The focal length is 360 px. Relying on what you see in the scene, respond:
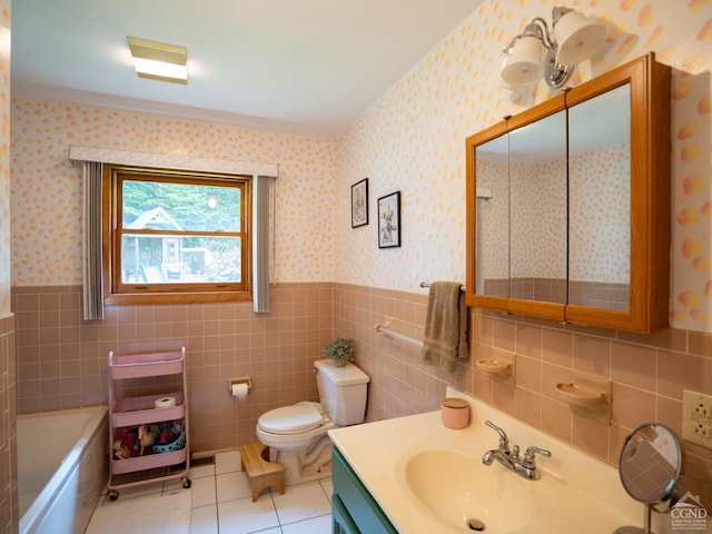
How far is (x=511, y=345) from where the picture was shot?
4.33 ft

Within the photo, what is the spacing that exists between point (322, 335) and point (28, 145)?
2383 millimetres

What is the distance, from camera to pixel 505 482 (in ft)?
3.75

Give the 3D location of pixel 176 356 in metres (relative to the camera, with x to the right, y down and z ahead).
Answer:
(-1.28, 0.64, 2.59)

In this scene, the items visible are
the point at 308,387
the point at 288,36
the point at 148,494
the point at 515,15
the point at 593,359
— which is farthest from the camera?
the point at 308,387

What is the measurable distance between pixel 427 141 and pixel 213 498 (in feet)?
8.07

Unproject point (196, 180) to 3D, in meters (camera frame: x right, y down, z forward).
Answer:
(-1.22, -0.66, 2.78)

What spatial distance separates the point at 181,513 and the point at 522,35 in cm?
283

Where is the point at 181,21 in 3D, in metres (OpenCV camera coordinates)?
(-0.77, -1.09, 1.61)

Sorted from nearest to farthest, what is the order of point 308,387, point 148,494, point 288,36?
point 288,36, point 148,494, point 308,387

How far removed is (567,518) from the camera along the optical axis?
931mm

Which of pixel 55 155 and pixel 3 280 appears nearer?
pixel 3 280

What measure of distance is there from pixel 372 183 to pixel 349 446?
1666 millimetres

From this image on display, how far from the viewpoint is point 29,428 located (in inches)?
89.0

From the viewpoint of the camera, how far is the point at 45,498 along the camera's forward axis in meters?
1.52

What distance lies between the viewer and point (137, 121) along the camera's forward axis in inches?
100.0

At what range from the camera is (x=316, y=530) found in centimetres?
201

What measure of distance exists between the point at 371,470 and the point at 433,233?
1.09 metres

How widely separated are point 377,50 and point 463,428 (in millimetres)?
1802

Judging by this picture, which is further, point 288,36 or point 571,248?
point 288,36

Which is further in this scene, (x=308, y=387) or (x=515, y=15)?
(x=308, y=387)

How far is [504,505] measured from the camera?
43.5 inches

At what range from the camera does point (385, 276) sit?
2266 millimetres
